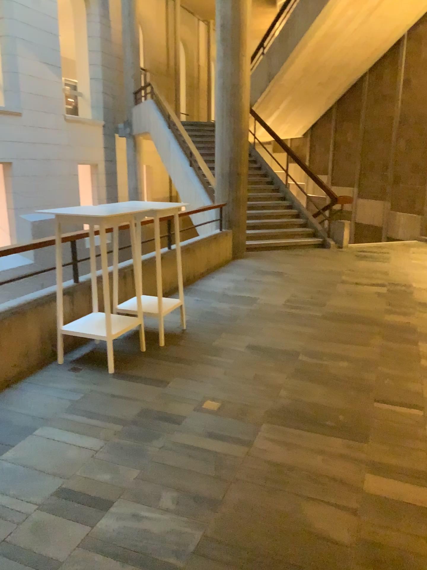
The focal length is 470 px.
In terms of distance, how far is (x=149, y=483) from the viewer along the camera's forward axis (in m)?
2.29

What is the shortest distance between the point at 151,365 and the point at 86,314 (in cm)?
86

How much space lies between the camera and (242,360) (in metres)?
3.75

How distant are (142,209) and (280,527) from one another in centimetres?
232

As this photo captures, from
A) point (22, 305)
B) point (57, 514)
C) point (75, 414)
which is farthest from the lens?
point (22, 305)

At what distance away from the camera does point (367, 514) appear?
6.87ft

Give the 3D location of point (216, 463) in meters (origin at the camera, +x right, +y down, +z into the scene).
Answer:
(0.02, 0.96, 2.45)

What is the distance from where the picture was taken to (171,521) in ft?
6.74

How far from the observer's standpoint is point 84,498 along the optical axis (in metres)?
2.18

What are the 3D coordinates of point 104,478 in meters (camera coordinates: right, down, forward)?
(-0.53, 0.98, 2.32)

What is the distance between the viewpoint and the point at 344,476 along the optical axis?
2342 millimetres

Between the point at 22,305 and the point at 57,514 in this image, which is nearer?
the point at 57,514

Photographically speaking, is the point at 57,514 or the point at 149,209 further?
the point at 149,209

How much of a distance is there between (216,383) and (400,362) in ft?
4.95

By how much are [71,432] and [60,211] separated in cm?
144

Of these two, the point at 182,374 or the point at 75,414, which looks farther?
the point at 182,374

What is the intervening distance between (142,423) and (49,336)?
1312mm

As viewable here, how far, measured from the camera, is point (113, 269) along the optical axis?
3.91 meters

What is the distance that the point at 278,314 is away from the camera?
4.89m

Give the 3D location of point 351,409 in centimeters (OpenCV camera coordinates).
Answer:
(88, 83, 301)

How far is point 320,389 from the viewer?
328cm

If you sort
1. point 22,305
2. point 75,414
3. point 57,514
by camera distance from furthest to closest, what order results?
point 22,305 > point 75,414 > point 57,514

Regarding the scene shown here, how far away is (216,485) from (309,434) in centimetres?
70
